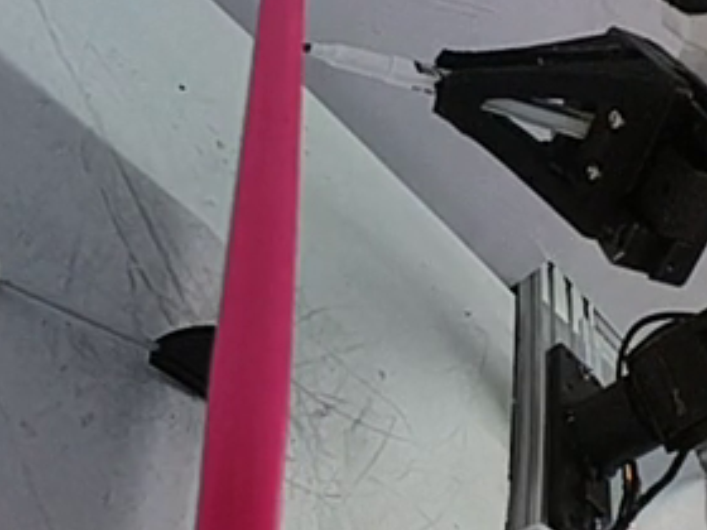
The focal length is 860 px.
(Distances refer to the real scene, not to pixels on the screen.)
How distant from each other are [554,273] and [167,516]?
504 millimetres

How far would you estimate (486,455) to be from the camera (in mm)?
585

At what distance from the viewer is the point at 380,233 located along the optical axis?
0.645 metres

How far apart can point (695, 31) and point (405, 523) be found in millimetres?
312

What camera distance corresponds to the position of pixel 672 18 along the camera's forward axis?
0.989 feet

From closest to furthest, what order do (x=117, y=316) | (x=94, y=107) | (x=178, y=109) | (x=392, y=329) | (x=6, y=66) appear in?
(x=117, y=316), (x=6, y=66), (x=94, y=107), (x=178, y=109), (x=392, y=329)

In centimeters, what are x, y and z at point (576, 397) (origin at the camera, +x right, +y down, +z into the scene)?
(17.8, 10.7, 66.8)

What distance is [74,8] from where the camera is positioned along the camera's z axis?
51.6 cm

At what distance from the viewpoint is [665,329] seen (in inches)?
23.47

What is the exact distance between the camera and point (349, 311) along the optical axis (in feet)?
1.836

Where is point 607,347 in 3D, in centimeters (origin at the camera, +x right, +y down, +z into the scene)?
(23.9, 8.0, 78.8)

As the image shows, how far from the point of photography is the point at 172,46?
576 millimetres

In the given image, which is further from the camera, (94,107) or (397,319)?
(397,319)

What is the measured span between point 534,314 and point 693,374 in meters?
0.192

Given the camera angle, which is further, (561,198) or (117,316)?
(117,316)

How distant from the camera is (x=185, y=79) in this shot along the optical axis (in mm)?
567

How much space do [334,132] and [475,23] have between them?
0.478 feet

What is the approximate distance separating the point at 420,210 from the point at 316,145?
119mm

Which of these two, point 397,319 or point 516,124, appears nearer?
point 516,124

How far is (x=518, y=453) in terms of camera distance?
616 millimetres

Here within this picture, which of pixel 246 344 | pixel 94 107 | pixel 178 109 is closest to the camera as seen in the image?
pixel 246 344

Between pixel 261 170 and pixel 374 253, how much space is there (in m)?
0.534

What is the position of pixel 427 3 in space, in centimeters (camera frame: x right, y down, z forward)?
(6.3, -20.8, 67.1)
